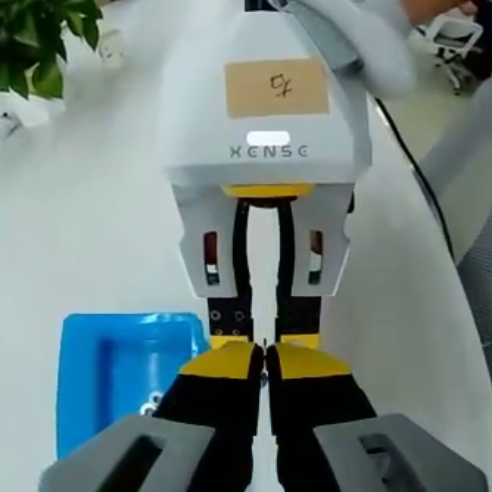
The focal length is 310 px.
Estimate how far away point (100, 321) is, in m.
0.214
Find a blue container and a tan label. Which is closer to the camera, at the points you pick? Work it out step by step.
Blue container: at (120, 360), depth ≈ 23.3 cm
Tan label: at (271, 87), depth ≈ 7.4 cm
Depths: 7.4 < 23.3
Answer: tan label
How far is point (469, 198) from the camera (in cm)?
31.1
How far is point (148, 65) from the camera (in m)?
0.602
